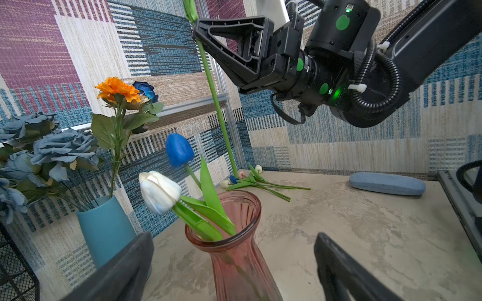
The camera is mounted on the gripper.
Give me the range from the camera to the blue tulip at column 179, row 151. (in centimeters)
21.6 centimeters
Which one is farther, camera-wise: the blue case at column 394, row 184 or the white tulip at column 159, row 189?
The blue case
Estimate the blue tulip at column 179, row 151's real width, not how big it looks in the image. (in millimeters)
30 millimeters
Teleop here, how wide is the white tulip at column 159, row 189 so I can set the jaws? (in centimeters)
3.9 centimeters
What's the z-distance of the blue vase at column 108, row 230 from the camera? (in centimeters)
36.5 centimeters
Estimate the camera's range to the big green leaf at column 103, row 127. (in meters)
0.375 meters
